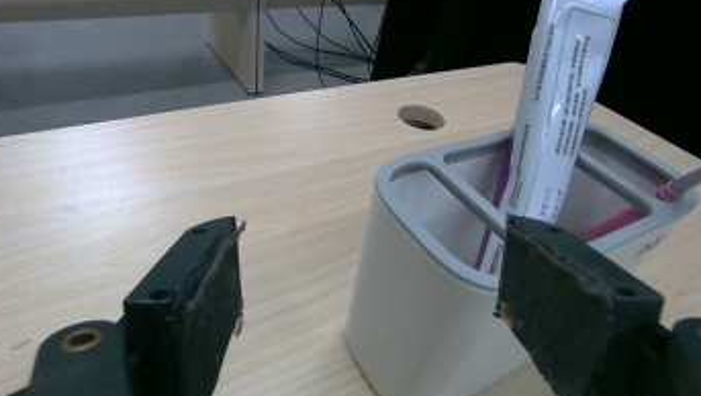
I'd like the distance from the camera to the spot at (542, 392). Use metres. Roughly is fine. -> Approximately 0.24 m
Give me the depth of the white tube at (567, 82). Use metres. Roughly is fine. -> Approximately 0.21 m
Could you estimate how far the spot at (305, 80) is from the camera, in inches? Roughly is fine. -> Approximately 73 in
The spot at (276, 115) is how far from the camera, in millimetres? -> Approximately 427 mm
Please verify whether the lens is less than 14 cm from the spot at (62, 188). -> No
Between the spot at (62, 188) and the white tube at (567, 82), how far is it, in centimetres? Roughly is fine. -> Approximately 32 cm
